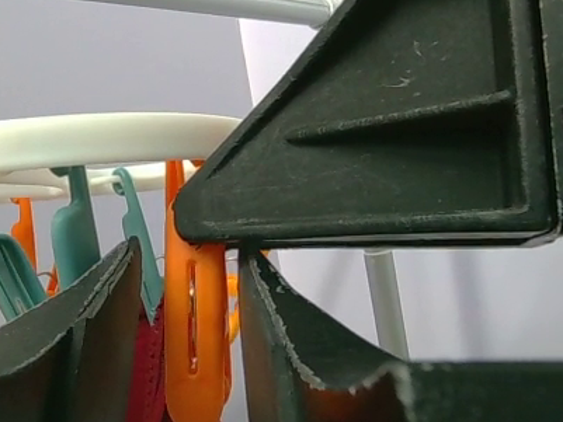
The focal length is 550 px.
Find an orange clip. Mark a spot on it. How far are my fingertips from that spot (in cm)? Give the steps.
Where the fingertips would meet: pixel (188, 255), depth ~ 14.9 cm
Orange clip: pixel (198, 351), depth ~ 13.1 cm
Forward = object depth - fingertip depth = 13.1 - 14.9 = -1.8 cm
Right of the fingertips ~ 0.3 cm
Down from the fingertips ~ 2.1 cm
Distance = sqrt(forward**2 + right**2 + down**2) = sqrt((-1.8)**2 + 0.3**2 + 2.1**2) = 2.8 cm
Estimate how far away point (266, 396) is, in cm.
7.9
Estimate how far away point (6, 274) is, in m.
0.151
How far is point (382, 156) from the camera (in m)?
0.113
